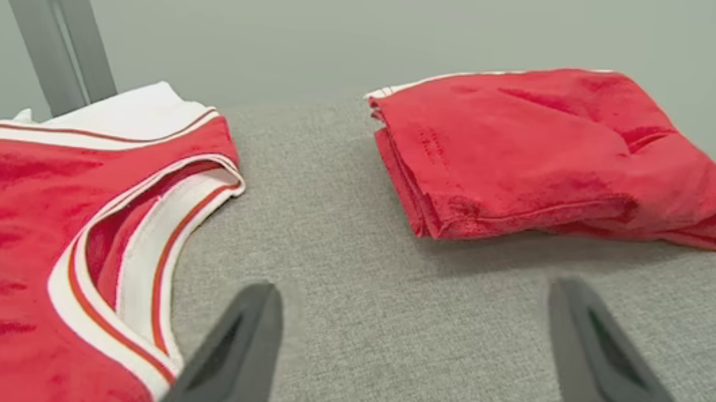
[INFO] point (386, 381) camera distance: 23.9 cm
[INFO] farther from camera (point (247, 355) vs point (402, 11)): Point (402, 11)
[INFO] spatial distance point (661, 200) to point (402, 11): 57.0 cm
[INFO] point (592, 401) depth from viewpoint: 7.9 cm
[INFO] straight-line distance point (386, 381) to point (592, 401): 16.6 cm
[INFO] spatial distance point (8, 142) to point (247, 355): 36.1 cm
